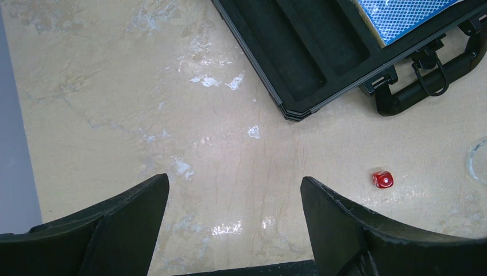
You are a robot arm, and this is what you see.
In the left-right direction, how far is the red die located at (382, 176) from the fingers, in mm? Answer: Right: 172 millimeters.
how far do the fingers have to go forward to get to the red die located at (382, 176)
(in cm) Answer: 8.5 centimeters.
